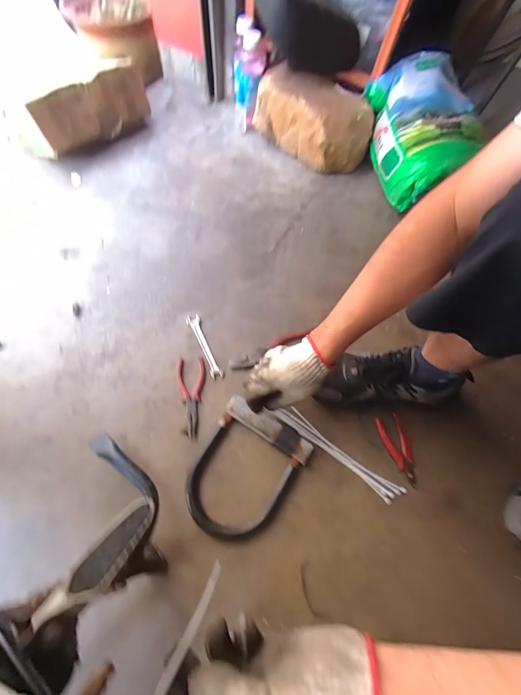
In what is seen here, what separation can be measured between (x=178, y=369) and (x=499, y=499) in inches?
24.75

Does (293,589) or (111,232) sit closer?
(293,589)

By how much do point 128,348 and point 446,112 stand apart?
94.5 cm

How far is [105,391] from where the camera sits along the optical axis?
54.0 cm

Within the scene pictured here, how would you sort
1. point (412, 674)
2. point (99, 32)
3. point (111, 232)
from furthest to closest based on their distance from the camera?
point (99, 32), point (111, 232), point (412, 674)

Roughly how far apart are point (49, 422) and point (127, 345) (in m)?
0.184

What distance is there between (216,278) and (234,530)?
1.631 feet

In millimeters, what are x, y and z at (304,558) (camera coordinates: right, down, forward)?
(68, 326, 451)

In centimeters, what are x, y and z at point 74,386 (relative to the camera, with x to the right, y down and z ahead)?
(-34.1, 7.2, 53.6)

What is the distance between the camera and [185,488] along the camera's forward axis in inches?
19.34

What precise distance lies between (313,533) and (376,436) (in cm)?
20.3

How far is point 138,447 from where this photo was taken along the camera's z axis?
20.03 inches

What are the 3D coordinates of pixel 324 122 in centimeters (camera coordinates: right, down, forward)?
(16.4, -57.2, 74.3)

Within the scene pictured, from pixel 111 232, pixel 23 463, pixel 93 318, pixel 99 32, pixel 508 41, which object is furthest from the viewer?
pixel 508 41

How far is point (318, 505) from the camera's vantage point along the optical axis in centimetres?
47.9

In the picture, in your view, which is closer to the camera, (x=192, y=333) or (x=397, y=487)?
(x=397, y=487)

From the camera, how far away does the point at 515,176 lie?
23.5 centimetres

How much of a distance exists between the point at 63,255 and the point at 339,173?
76.7cm

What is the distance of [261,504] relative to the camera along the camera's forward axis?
469mm

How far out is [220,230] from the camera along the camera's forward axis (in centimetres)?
73.6

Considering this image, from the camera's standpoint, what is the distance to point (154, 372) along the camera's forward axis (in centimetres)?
56.3

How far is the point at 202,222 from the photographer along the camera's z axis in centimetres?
73.4

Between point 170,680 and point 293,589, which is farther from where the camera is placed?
point 293,589
